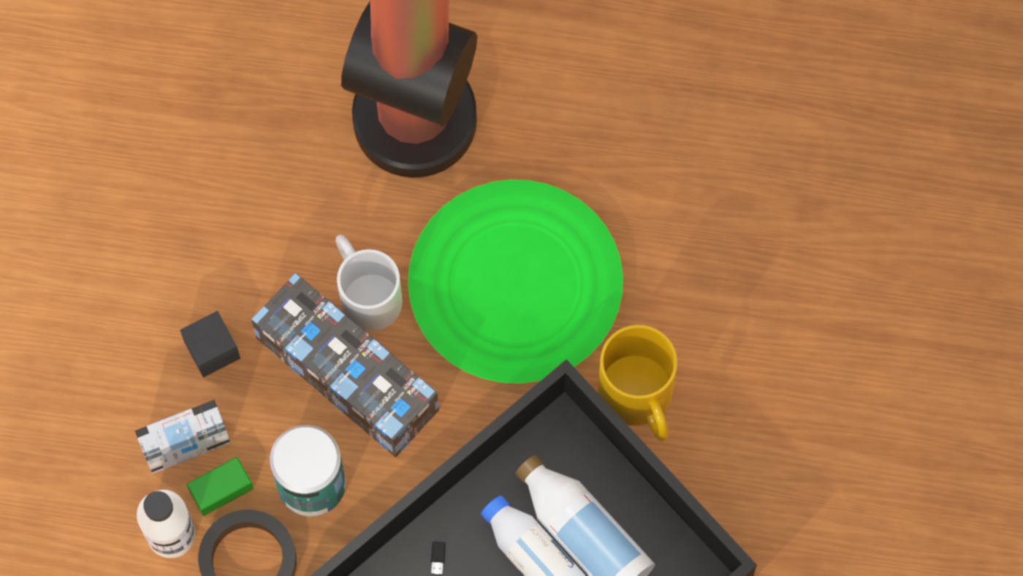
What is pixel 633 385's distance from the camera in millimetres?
3264

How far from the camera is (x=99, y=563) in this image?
126.29 inches

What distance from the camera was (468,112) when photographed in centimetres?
333.3

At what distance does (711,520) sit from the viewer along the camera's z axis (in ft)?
10.311

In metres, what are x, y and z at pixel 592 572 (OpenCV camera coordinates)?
(0.086, 0.300, 3.156)

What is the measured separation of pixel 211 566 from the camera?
10.440 feet

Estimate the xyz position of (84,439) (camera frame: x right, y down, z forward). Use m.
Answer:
(-0.464, 0.165, 3.252)

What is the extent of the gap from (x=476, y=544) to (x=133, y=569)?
1.208 ft

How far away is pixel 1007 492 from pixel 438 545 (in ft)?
2.023

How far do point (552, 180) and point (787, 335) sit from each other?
315 millimetres

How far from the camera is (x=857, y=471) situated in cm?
323.6

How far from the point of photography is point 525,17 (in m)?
3.407

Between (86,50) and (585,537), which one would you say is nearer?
(585,537)

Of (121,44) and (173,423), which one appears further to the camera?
(121,44)

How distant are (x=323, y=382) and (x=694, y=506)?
1.373ft

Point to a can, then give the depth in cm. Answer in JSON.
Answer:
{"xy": [308, 470], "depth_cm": 312.6}

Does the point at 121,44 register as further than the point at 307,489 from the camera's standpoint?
Yes

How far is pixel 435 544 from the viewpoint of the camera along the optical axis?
3201 mm
